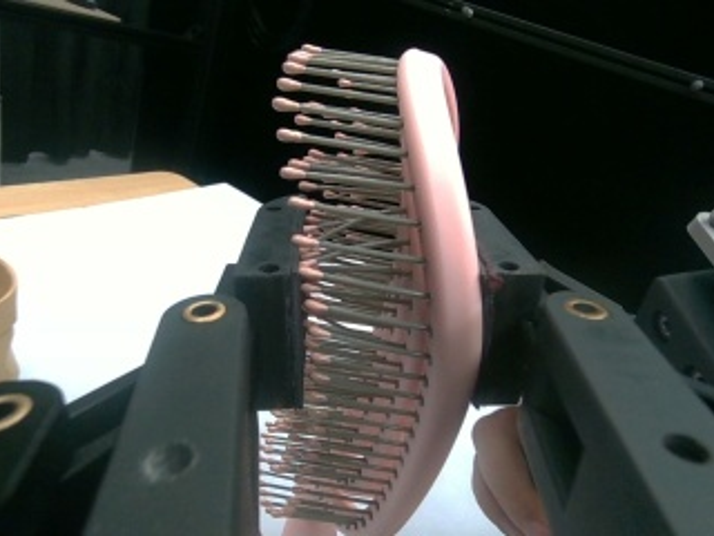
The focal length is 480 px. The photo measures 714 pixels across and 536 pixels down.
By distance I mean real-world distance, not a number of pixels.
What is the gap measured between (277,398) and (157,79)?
1.522 m

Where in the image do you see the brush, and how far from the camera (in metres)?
[429, 224], 0.084 metres

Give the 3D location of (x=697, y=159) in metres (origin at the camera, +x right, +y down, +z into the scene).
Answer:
(0.653, -0.208, 0.939)

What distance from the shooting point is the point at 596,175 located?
1.023m

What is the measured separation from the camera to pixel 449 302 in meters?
0.081

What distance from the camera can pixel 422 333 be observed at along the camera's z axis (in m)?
0.087

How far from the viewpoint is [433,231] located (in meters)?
0.083

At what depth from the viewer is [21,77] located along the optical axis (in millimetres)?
1776

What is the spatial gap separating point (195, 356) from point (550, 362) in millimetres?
53

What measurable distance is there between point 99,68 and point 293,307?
2.389m

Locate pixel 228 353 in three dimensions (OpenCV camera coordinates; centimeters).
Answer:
(-1.8, 1.2, 6.6)

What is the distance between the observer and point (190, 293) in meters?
0.397

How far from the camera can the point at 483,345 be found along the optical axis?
8.7cm

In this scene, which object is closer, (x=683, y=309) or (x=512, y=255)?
(x=512, y=255)

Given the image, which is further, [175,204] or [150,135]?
[150,135]

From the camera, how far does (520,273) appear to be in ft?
0.271

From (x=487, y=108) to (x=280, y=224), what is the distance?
1.105m

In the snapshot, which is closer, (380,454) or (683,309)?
(380,454)
